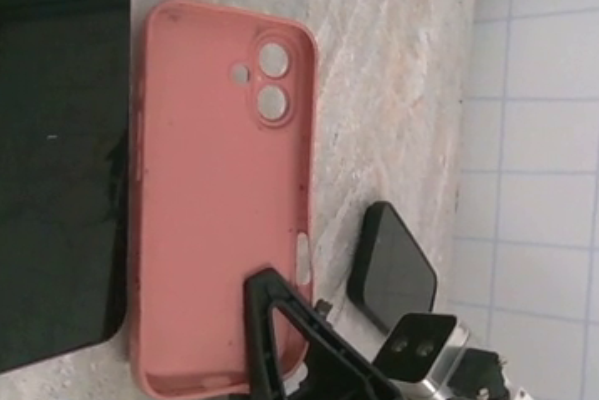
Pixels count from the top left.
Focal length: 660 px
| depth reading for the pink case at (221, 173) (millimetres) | 255 |
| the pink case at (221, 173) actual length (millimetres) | 150 |
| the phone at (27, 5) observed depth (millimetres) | 196 |
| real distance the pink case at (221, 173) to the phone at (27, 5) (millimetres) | 93 |
